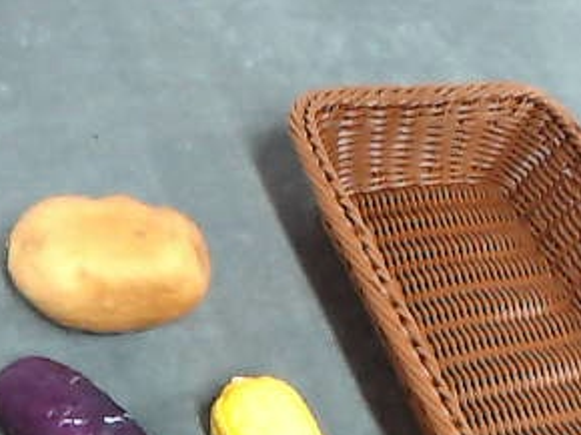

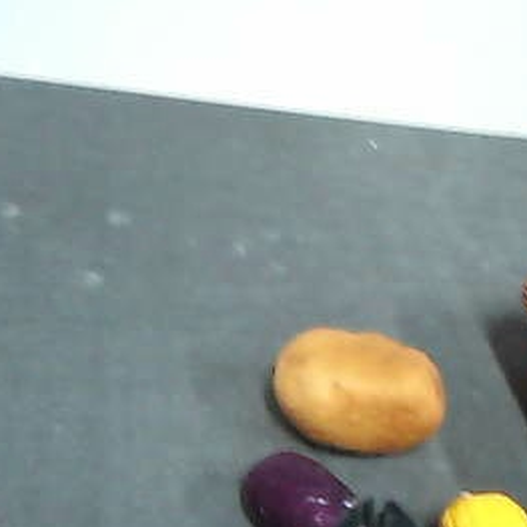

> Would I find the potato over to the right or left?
Right.
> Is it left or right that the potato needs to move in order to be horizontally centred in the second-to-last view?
Right.
